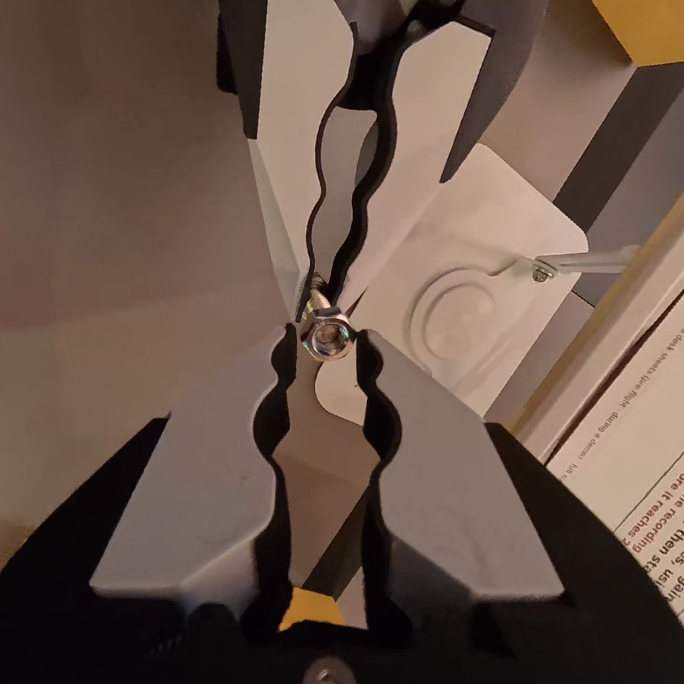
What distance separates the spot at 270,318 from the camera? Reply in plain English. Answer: The spot at 270,318 sits 32.9 cm from the camera.
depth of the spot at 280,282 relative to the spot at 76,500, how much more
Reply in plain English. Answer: The depth gap between the spot at 76,500 and the farther spot at 280,282 is 9.8 cm.
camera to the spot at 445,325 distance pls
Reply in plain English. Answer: The range from the camera to the spot at 445,325 is 36.4 cm.
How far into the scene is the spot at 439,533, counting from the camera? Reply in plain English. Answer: Seen from the camera, the spot at 439,533 lies at a depth of 6.9 cm.
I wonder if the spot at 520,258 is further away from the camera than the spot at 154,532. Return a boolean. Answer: true
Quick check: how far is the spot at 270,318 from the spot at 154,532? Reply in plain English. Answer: The estimated distance from the spot at 154,532 to the spot at 270,318 is 26.6 cm.
